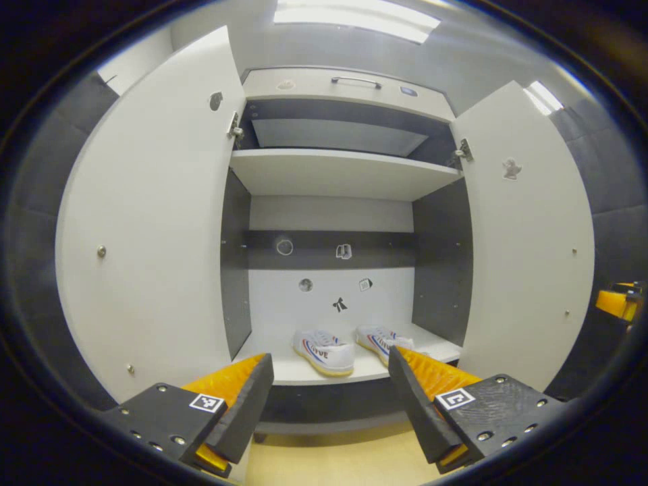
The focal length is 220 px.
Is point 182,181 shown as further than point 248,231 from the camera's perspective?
No

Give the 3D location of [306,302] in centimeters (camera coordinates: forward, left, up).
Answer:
(65.8, 5.7, -21.5)

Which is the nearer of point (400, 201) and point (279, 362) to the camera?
point (279, 362)

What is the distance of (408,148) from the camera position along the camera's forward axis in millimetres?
618

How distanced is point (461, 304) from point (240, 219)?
0.611 m

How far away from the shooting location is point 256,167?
1.417 ft

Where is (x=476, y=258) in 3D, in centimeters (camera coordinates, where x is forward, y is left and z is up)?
(38.5, -33.1, -3.6)

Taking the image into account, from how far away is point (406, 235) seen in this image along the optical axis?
707 mm

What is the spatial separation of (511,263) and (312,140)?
645 mm

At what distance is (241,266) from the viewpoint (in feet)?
1.818

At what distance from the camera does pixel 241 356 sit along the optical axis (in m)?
0.441

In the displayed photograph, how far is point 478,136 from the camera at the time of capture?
0.325m

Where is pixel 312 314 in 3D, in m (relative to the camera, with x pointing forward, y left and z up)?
(0.660, 0.039, -0.260)

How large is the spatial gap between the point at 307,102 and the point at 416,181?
34.8 cm

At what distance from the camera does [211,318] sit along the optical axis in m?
0.294

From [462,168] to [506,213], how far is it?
18.1 cm

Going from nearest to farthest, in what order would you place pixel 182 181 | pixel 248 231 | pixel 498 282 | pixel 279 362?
pixel 182 181
pixel 498 282
pixel 279 362
pixel 248 231

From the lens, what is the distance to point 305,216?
666mm

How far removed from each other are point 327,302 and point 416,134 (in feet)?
2.147

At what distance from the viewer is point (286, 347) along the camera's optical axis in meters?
0.527

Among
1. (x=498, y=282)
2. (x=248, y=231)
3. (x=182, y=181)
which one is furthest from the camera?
(x=248, y=231)

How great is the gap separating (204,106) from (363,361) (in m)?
0.646

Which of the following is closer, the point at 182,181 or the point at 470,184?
the point at 182,181
